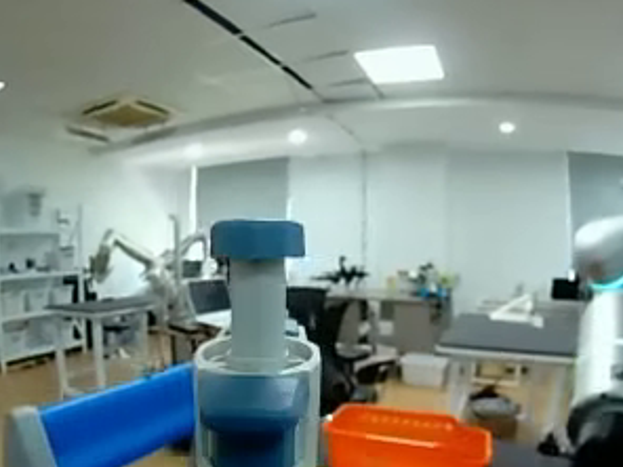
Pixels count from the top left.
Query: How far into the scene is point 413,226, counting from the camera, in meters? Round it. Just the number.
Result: 5.43
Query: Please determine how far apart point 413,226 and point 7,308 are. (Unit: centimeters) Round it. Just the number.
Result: 473
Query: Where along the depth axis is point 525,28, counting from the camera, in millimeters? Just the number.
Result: 2477
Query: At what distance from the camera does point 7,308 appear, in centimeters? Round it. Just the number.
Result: 379
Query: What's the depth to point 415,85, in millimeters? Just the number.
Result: 3786
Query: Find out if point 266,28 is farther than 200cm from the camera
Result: yes
